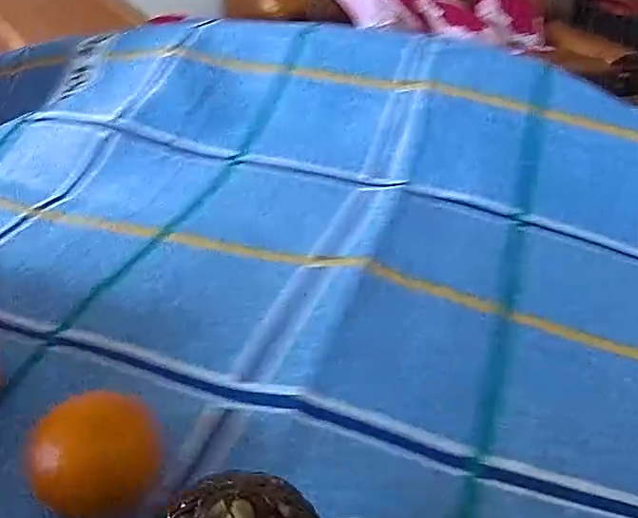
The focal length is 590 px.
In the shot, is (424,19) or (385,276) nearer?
(385,276)

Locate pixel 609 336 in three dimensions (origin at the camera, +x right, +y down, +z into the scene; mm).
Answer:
(120, 26, 217)

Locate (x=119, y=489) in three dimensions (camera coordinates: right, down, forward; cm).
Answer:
(-4.8, 5.6, 12.8)

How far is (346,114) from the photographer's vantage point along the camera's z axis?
335 mm

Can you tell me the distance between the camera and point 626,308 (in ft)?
0.765

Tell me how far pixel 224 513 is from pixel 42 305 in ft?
0.500

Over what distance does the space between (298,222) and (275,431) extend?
0.125 m

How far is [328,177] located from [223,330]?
0.422 ft

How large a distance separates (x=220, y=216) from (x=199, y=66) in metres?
0.140

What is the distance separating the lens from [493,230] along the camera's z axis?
0.273 meters

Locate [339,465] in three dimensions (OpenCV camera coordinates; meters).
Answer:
(0.007, 0.058, 0.157)

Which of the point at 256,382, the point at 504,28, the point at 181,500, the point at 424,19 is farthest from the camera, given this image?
the point at 504,28

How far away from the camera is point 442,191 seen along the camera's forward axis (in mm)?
297

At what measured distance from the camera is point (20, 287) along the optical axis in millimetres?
226

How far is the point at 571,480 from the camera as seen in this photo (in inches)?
6.19

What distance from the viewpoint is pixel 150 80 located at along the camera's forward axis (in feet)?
1.162

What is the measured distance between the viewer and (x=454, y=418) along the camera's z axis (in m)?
0.176

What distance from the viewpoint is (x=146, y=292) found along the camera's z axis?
0.223m

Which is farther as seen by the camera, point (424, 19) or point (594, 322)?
point (424, 19)

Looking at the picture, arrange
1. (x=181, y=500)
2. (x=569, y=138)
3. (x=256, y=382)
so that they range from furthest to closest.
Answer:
(x=569, y=138) → (x=256, y=382) → (x=181, y=500)

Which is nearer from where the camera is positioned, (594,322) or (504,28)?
(594,322)

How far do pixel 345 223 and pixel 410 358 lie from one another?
9.0cm

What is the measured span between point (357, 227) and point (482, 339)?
82 mm
